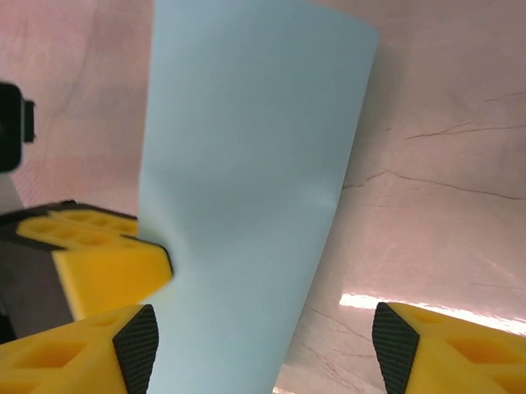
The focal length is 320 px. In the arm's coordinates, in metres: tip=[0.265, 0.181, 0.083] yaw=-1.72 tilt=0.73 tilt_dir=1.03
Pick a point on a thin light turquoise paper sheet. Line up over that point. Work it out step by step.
Thin light turquoise paper sheet: at (258, 81)
Going straight down, the gripper lands at: (368, 248)
Gap right in the image ≈ -0.022 m
Gap up in the image ≈ 0.071 m
Image right, in the arm's axes = (cos(yaw), sin(yaw)) = (cos(-1.72), sin(-1.72)) = (-0.149, -0.989)
Image up, in the arm's axes = (-sin(yaw), cos(yaw)) = (0.989, -0.149)
Move = gap right × image right + gap up × image up = -0.022 × (-0.149, -0.989) + 0.071 × (0.989, -0.149) = (0.073, 0.011) m
New position = tip + move = (0.265, 0.181) + (0.073, 0.011) = (0.338, 0.192) m
Length of the move = √(0.073² + 0.011²) = 0.074 m
Lined up already (within 0.02 m)? 0.074 ≥ 0.02, so no
